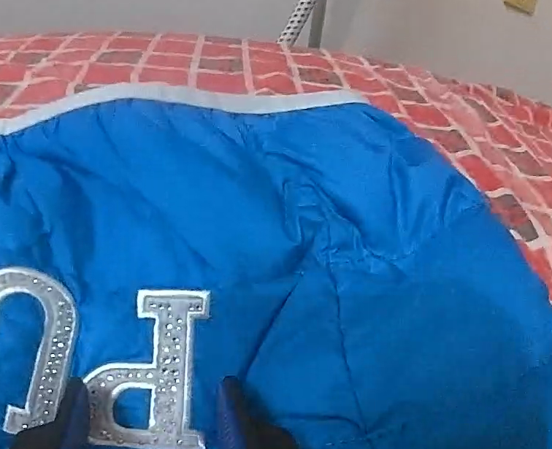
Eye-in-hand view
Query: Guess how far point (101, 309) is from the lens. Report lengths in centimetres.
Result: 11.8cm.
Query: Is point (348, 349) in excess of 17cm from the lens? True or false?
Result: False.
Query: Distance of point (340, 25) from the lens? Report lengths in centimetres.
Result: 83.5cm.
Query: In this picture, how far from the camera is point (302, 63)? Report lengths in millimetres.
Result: 426mm.
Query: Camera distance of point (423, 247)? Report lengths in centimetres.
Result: 16.1cm.
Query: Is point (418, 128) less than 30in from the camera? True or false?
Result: True.
